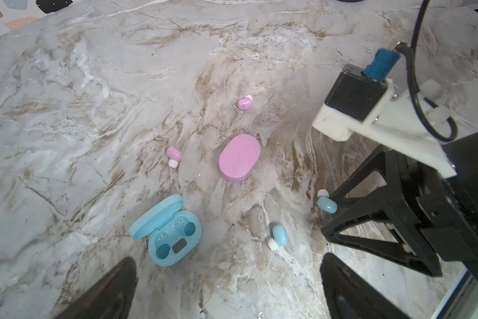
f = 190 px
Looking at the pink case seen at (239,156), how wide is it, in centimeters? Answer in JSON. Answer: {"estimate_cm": 4.1}
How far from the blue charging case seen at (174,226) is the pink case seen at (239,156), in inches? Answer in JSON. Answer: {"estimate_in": 4.1}
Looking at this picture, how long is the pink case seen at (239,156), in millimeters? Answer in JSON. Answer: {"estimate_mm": 60}
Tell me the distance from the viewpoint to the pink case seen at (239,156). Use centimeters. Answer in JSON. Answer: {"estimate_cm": 22.5}
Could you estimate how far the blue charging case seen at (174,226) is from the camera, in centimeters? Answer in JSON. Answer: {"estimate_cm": 20.7}
